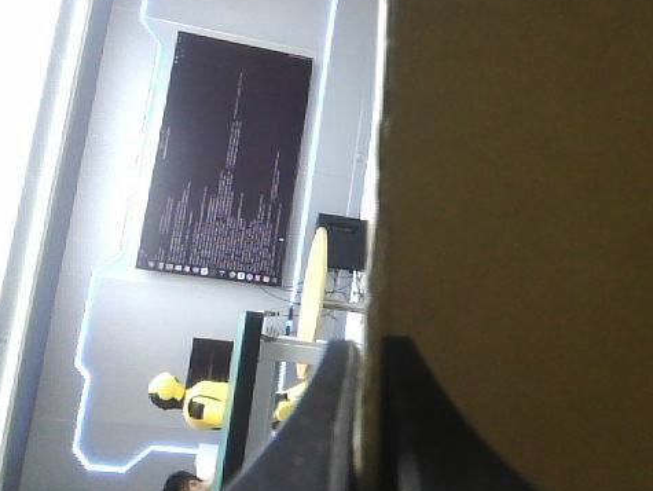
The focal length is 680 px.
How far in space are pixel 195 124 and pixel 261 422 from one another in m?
4.422

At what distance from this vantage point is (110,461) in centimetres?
563.3

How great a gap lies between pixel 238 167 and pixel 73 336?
189.3 centimetres

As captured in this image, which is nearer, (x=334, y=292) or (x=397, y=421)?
(x=397, y=421)

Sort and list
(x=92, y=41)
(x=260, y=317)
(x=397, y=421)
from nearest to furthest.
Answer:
(x=397, y=421) → (x=260, y=317) → (x=92, y=41)

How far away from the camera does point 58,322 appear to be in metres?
5.654

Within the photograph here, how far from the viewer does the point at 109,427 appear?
222.35 inches

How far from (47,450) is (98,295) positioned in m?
1.246

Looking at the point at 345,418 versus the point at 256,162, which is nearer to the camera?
the point at 345,418

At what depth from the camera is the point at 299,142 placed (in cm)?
588.3

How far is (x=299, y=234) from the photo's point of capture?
584.9 centimetres

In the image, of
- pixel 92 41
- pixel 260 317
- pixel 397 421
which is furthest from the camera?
pixel 92 41

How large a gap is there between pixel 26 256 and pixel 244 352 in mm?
4013

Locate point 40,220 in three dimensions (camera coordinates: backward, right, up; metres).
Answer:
(-5.284, -2.147, 0.193)

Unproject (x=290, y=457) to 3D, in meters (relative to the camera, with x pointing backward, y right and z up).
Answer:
(-0.082, -0.004, -0.025)

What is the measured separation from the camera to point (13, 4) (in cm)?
451.4

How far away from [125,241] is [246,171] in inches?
45.03

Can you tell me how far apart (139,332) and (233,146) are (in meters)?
1.716

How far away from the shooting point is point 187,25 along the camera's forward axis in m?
5.825

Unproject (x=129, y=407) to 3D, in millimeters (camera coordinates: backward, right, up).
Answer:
(-5670, -1570, -1297)

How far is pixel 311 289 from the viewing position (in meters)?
3.468

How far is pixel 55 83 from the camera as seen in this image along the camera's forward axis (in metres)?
5.338

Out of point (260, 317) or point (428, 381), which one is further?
point (260, 317)
